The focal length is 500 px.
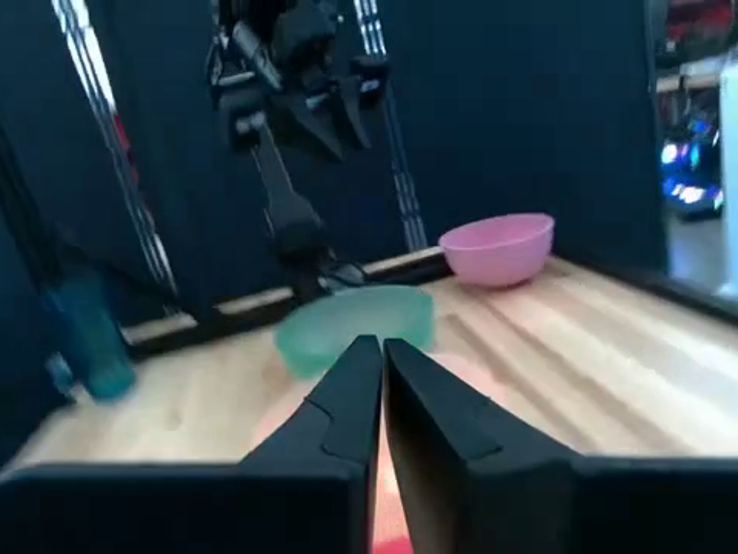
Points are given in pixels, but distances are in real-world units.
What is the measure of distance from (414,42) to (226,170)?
28.13 inches

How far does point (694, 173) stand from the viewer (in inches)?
126.04

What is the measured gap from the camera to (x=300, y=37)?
447 millimetres

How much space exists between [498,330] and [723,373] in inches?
8.24

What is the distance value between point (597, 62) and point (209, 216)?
4.449 feet

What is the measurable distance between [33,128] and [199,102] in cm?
53.7

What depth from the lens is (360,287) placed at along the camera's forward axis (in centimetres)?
77.3

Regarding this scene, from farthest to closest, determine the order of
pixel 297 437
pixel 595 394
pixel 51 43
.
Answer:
pixel 51 43 > pixel 595 394 > pixel 297 437

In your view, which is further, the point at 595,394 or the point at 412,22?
the point at 412,22

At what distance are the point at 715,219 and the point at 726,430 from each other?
3246 millimetres

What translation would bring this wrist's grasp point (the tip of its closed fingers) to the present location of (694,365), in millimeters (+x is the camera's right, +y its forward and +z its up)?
(262, 315, -54)

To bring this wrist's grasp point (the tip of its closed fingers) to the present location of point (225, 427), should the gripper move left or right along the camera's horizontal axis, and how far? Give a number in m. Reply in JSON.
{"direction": "left", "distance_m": 0.151}

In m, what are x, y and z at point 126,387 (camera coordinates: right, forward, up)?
(-0.329, 0.653, -0.149)

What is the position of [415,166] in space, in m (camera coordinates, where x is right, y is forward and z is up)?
(0.151, 1.657, 0.361)

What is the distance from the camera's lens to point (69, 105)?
1.503 m

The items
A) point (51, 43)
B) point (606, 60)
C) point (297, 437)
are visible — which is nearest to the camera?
point (297, 437)

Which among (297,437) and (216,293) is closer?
(297,437)

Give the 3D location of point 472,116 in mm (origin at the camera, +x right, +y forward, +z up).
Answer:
(332, 1639, 519)

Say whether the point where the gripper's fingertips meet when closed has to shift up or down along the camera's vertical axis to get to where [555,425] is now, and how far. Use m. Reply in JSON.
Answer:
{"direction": "down", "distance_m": 0.095}

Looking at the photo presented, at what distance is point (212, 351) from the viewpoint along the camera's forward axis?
71.3cm

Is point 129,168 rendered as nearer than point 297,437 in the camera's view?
No

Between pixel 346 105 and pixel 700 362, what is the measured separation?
38.3 cm

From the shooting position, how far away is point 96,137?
1537 mm

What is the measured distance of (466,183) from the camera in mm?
1694

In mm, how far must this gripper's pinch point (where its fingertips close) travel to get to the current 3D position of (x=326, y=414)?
41

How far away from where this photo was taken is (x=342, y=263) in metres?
0.831

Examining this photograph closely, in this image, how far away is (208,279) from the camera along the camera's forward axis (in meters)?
1.691
